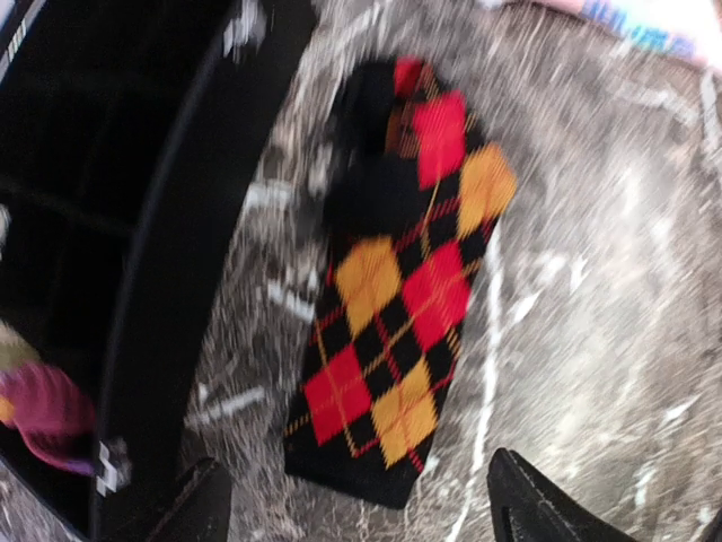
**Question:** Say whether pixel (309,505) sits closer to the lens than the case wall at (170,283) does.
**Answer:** no

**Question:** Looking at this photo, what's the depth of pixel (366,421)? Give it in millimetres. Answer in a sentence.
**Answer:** The camera sees pixel (366,421) at a depth of 190 mm.

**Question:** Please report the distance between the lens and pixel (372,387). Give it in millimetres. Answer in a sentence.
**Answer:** The z-distance from the camera to pixel (372,387) is 191 mm.

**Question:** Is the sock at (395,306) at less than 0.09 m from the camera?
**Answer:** no

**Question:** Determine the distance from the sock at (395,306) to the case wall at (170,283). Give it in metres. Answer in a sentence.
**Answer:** In the real scene, the sock at (395,306) and the case wall at (170,283) are separated by 0.111 m, point to point.

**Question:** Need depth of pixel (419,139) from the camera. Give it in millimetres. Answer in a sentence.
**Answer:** Pixel (419,139) sits 184 mm from the camera.

